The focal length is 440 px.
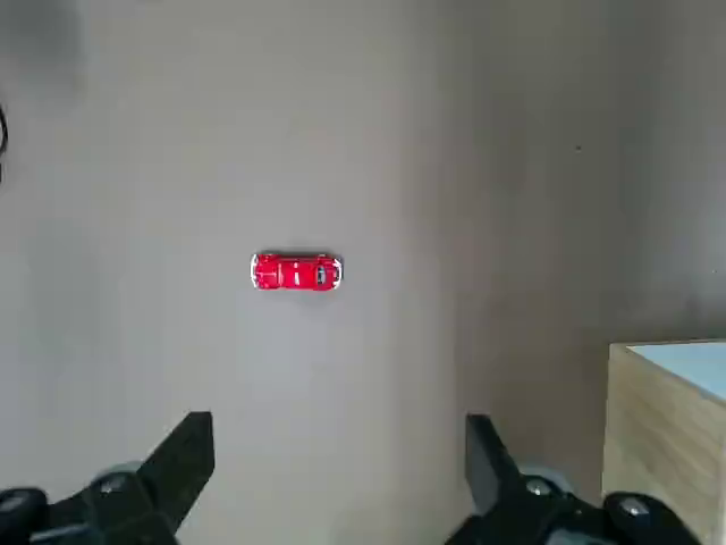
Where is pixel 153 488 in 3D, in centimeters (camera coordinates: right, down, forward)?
(-5.2, 5.1, 10.7)

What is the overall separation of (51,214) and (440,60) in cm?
53.8

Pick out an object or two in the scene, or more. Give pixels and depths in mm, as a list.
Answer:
- car (296,273): 559 mm

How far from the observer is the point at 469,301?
0.591 meters

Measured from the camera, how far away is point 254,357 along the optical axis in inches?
23.91

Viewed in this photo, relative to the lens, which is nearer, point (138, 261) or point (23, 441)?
point (138, 261)

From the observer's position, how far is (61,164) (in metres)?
0.562

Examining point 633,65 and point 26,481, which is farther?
point 26,481

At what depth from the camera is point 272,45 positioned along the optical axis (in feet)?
1.754

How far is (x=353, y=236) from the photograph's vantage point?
1.893ft

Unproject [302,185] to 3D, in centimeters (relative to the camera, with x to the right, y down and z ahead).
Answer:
(-8.0, -12.0, 56.5)

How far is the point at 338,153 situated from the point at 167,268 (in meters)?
0.273

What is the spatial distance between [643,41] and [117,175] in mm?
678

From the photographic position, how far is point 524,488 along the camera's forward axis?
9.6 centimetres

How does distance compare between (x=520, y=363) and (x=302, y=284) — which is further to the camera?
(x=520, y=363)

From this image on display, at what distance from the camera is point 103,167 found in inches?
22.13

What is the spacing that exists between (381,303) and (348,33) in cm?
34.0

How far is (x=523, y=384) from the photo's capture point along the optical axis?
0.612m
